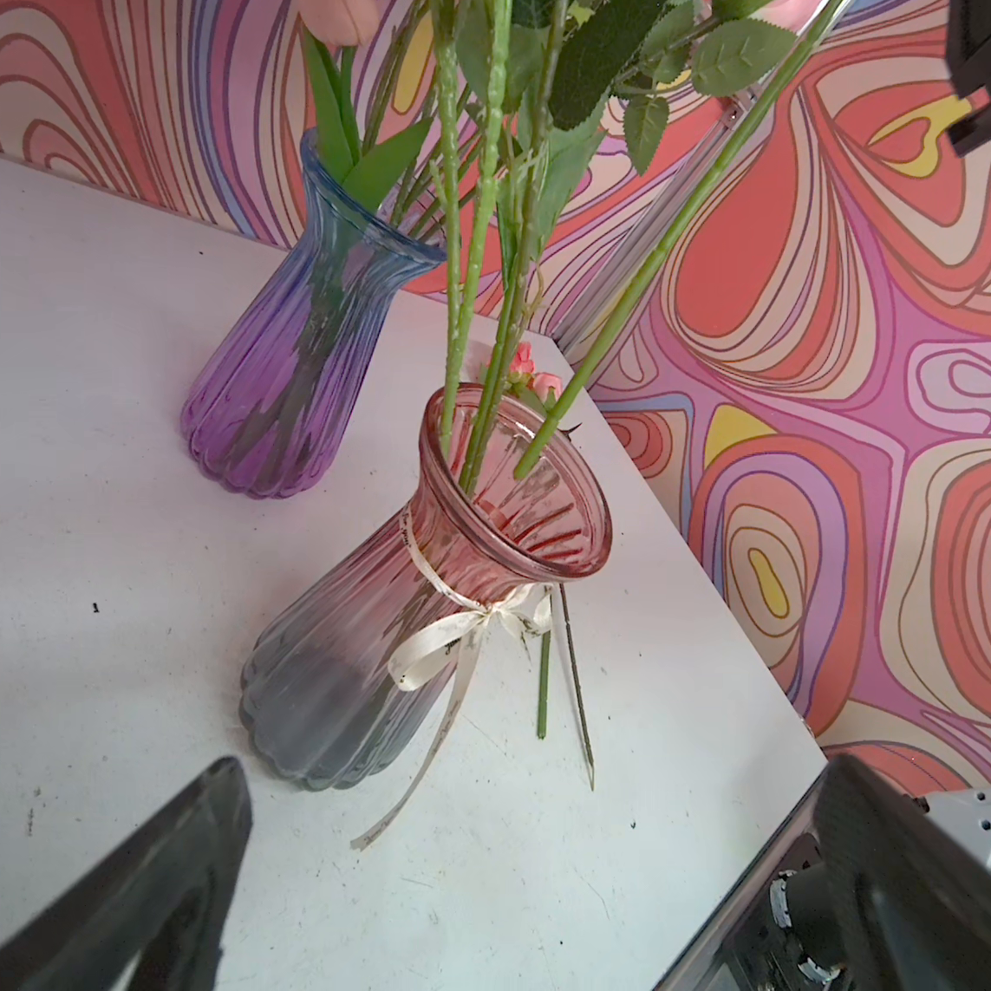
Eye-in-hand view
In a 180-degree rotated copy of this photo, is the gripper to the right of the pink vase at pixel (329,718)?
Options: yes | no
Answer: no
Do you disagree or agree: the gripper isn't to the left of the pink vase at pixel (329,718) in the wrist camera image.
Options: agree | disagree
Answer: agree
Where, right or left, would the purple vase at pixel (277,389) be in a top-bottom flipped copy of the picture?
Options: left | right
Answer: left
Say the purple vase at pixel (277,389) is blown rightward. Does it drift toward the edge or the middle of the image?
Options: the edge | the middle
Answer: the middle
